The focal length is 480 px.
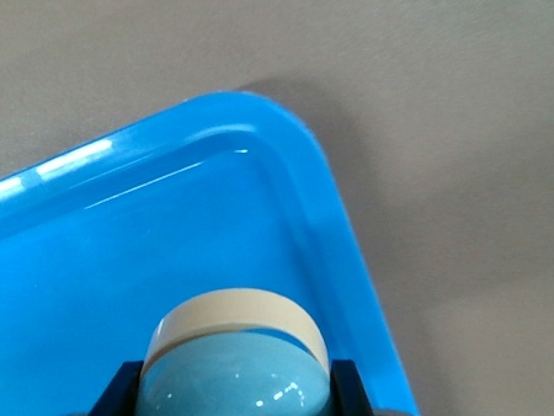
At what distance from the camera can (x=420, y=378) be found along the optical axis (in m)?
0.227

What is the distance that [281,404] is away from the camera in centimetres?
11.9

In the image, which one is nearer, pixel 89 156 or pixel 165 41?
pixel 89 156

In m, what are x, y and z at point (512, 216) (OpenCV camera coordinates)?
(0.100, 0.003, 0.204)

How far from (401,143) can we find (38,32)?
0.158 m

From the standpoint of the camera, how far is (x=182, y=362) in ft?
0.404

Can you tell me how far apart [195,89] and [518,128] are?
0.438ft

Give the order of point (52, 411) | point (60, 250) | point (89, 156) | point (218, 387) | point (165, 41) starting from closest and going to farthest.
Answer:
point (218, 387), point (89, 156), point (165, 41), point (60, 250), point (52, 411)

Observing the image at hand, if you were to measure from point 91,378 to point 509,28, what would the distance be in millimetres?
244

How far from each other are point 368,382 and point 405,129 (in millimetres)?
105

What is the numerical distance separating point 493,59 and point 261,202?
109 millimetres

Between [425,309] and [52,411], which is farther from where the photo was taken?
[52,411]

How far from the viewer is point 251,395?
11.8 centimetres

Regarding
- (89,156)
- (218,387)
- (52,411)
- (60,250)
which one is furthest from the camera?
(52,411)

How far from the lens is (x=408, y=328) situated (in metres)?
0.221

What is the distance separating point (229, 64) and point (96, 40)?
0.056 metres

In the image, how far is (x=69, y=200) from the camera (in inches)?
7.83

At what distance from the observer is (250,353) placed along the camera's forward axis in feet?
0.405

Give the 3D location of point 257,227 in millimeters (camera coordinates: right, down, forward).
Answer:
(-8, 8, 208)

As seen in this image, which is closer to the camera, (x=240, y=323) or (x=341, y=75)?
(x=240, y=323)

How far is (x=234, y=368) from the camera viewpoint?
0.395 ft

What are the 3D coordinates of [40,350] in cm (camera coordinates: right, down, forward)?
(-11.7, 7.0, 23.1)

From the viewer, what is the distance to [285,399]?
0.120 m
